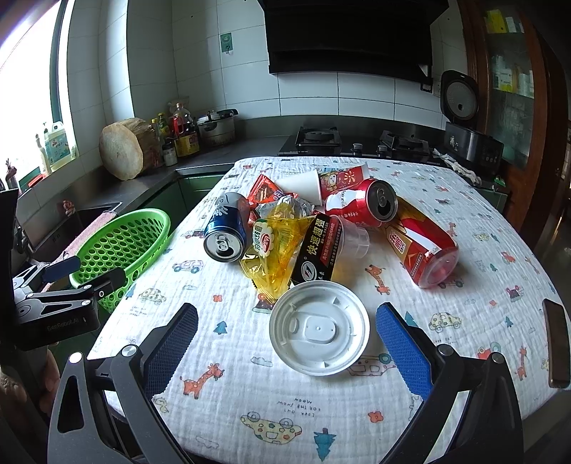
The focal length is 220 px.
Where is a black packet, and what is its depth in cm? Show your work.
Pixel: (318, 250)
Edges: (301, 246), (336, 258)
Size in the image = √((336 - 301)² + (258 - 246)²) = 37 px
Real size ≈ 4.4 cm
Distance from the camera = focal length · real size / size in the image = 220 · 4.4 / 37 = 26.2 cm
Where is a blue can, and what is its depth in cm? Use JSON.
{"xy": [226, 232], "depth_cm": 27.7}
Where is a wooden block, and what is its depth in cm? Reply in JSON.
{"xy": [123, 148], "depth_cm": 72.3}
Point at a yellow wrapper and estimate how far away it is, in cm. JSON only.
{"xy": [275, 250], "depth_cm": 24.0}
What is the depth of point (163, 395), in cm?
15.5
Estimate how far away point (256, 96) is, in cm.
104.6
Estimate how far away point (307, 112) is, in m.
1.075
